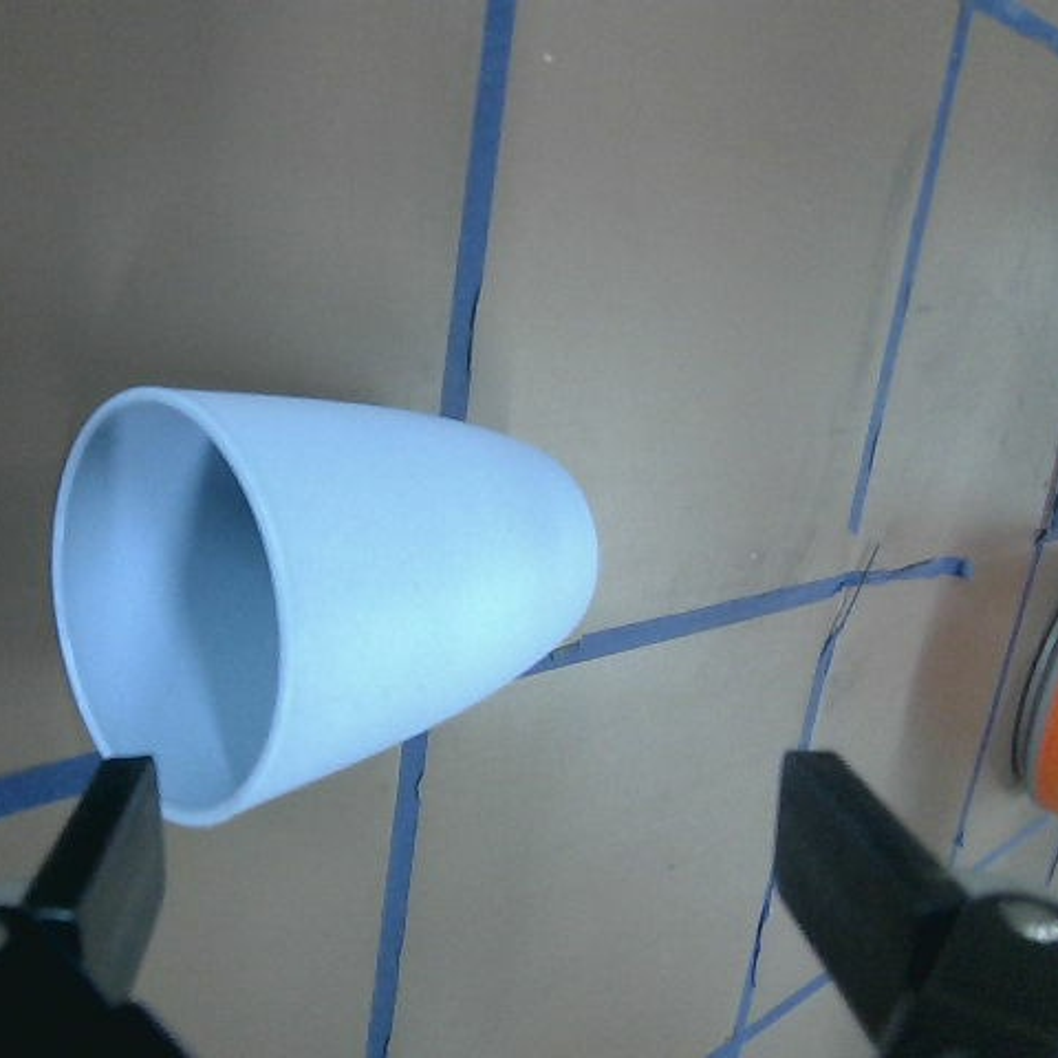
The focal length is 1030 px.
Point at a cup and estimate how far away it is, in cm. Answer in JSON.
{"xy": [294, 578], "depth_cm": 16.7}
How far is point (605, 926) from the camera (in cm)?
40.2
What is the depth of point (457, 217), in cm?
26.5
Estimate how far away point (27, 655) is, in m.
0.222
